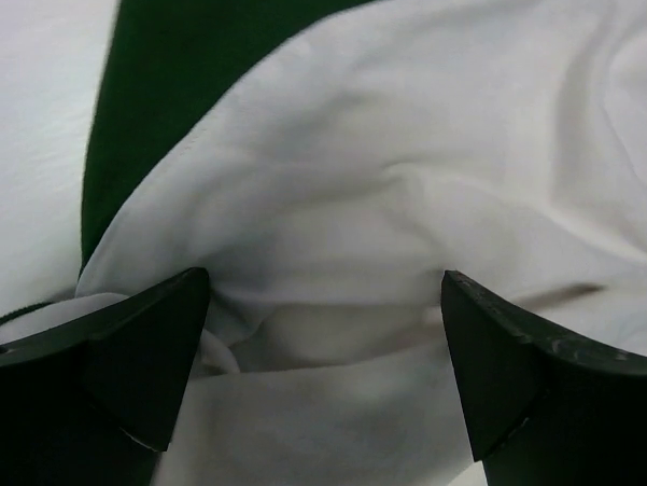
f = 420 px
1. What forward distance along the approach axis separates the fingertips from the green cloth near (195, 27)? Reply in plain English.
In the gripper's forward direction, the gap from the tips to the green cloth near (195, 27) measures 4.5 centimetres.
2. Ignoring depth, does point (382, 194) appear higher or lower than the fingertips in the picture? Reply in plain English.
In the picture, point (382, 194) appears higher than the fingertips.
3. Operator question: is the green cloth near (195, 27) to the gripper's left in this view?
yes
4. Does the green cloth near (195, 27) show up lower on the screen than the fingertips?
No.
